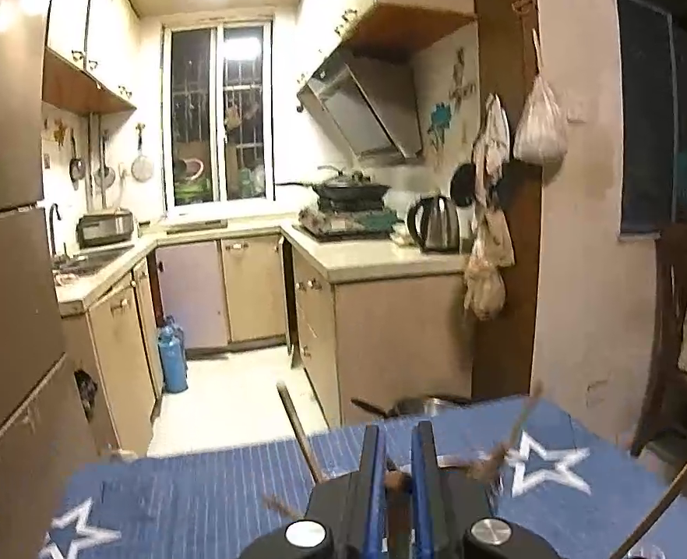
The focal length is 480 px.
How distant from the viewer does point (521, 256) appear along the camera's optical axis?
139.7cm

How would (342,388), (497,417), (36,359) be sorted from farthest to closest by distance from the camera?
(342,388) > (36,359) > (497,417)

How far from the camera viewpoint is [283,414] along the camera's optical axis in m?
2.220

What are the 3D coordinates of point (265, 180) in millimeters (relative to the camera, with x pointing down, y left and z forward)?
(-718, 567, 3401)

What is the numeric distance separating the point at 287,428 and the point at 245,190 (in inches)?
75.06

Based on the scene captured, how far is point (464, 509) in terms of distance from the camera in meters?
0.084

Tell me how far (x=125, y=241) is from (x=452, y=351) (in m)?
2.112

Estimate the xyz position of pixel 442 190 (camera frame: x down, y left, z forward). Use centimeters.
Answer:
(-37.2, -40.4, 193.5)

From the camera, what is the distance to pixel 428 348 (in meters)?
1.658

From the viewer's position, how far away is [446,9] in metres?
1.418

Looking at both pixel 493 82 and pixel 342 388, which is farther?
pixel 342 388

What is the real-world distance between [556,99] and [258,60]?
253.2 cm

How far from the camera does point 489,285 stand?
55.89 inches

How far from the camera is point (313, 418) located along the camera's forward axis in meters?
2.146

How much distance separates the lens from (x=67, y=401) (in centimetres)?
93.7

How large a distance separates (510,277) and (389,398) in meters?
0.607

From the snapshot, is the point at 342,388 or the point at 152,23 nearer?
the point at 342,388
